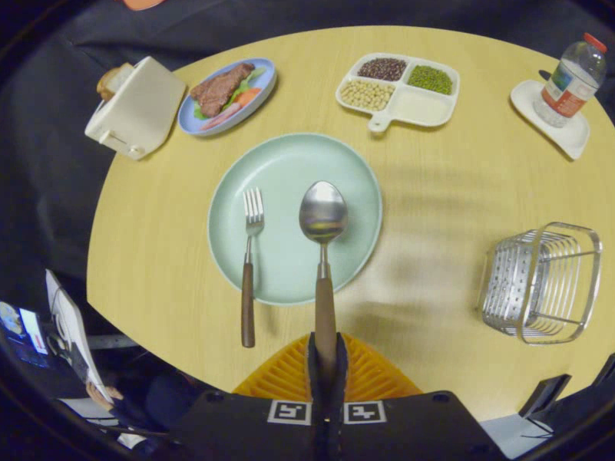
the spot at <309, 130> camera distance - 30.9 centimeters.
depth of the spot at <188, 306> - 30.5 centimeters.
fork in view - Yes.
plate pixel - <345, 166>
